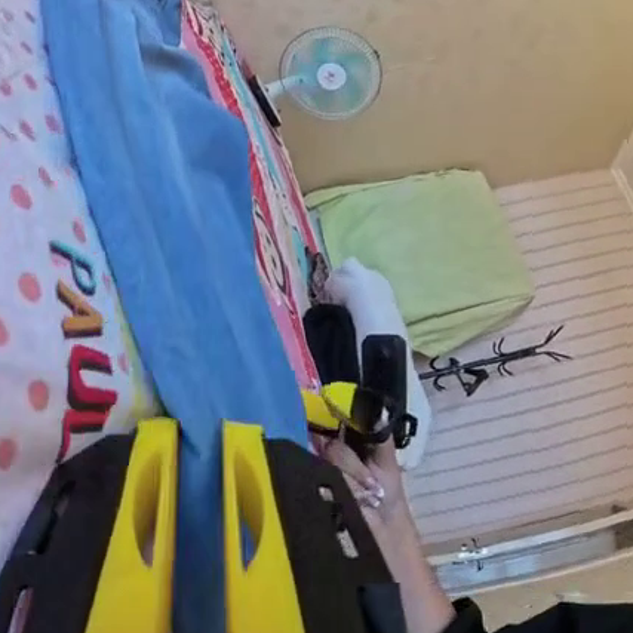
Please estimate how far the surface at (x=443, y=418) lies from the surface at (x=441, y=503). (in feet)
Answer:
1.8 feet
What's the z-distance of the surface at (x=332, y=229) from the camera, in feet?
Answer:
8.2 feet
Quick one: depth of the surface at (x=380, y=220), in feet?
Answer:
8.2 feet
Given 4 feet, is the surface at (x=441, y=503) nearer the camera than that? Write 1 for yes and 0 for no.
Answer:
0
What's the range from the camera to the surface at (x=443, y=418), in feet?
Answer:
8.6 feet
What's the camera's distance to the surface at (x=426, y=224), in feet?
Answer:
8.2 feet
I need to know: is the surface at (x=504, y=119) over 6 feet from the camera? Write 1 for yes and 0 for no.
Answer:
1
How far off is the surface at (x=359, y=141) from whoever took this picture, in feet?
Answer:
7.5 feet
